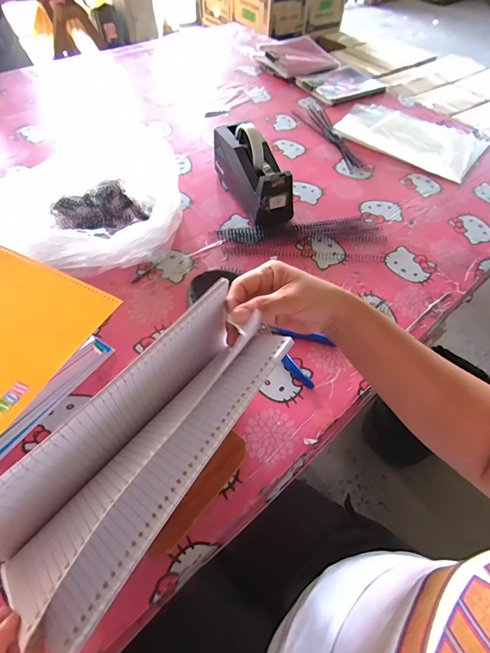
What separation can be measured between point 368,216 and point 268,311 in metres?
0.470

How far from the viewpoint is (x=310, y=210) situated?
69.4 cm

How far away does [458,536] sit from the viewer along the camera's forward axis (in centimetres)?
112.7

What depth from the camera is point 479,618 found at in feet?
0.659

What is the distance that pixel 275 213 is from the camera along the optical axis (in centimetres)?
65.6

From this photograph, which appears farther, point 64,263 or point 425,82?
point 425,82

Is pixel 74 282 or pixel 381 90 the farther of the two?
pixel 381 90

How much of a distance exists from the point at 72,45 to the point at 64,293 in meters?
1.959

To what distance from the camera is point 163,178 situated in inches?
25.94

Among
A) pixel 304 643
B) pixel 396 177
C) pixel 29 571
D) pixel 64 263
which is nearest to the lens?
pixel 29 571

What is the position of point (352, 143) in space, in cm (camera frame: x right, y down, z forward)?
(24.7, -41.8, 82.8)

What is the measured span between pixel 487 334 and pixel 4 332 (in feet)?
5.635

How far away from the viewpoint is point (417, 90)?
2.260m

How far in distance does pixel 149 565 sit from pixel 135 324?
297 mm

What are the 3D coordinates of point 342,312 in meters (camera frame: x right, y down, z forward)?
(0.093, -0.013, 0.345)

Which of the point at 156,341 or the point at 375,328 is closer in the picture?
the point at 156,341

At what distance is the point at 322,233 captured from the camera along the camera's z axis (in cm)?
65.1

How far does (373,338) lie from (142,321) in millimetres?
329

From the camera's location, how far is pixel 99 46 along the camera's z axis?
6.042ft

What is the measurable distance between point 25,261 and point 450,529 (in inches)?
53.05

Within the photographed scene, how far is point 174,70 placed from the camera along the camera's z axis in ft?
3.777

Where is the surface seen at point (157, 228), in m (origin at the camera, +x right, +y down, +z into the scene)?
(-0.137, -0.154, 0.584)

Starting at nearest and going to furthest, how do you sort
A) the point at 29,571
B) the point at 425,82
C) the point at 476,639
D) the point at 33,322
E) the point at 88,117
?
the point at 476,639
the point at 29,571
the point at 33,322
the point at 88,117
the point at 425,82
